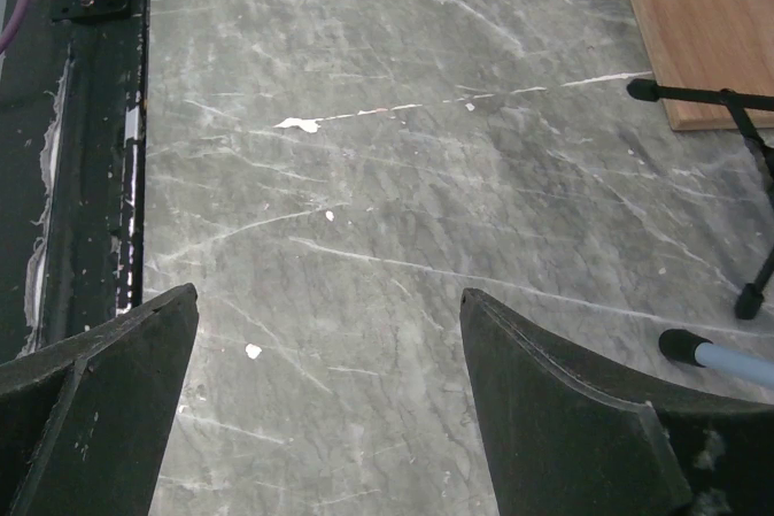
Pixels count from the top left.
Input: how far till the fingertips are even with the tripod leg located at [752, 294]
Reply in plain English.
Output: The tripod leg located at [752, 294] is 0.088 meters ahead.
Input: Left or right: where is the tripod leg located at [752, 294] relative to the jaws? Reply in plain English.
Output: From what I can see, right.
